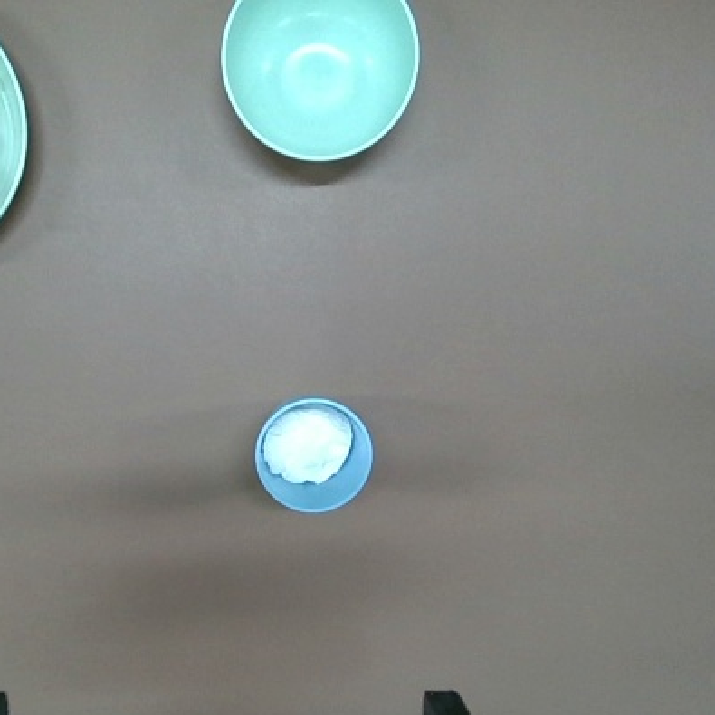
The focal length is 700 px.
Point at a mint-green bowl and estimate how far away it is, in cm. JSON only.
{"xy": [319, 73], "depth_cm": 51.4}
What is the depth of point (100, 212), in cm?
53.8
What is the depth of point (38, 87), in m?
0.521
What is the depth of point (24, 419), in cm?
56.6
